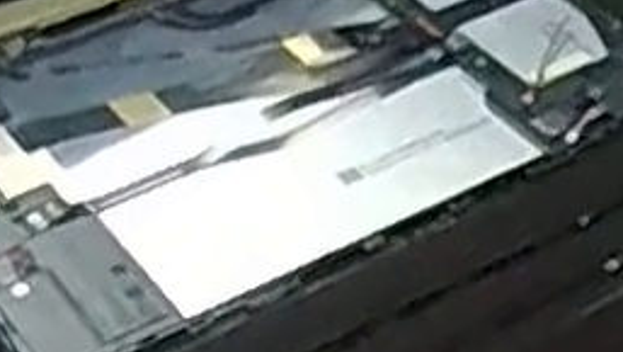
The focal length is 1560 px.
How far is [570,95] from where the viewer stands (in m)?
0.506

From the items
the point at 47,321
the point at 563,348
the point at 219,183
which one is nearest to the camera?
the point at 47,321

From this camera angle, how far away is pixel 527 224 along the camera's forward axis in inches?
19.14

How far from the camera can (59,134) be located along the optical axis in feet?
1.620

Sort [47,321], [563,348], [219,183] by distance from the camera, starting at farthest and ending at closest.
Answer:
[563,348], [219,183], [47,321]

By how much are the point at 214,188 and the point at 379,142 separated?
0.180 feet

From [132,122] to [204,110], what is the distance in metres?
0.024

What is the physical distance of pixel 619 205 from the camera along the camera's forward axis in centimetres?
51.0

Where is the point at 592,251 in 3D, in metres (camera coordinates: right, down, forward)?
(0.090, 0.024, 0.516)

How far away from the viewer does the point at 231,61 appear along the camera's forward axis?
51.9cm

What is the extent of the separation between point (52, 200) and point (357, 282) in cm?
9.4

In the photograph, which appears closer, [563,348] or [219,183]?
[219,183]

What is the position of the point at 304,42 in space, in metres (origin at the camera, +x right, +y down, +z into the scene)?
(-0.002, -0.044, 0.521)

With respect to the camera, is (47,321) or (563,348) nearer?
(47,321)

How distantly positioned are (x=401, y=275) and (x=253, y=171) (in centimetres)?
5.6

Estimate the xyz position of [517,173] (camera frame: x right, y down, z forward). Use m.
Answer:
(0.062, -0.001, 0.480)

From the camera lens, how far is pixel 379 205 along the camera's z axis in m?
0.470

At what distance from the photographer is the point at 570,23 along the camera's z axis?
53.9 cm

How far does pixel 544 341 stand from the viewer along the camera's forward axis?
52.6 cm

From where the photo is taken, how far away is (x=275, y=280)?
1.457 feet

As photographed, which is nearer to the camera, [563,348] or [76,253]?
[76,253]

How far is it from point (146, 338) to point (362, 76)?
0.135 metres
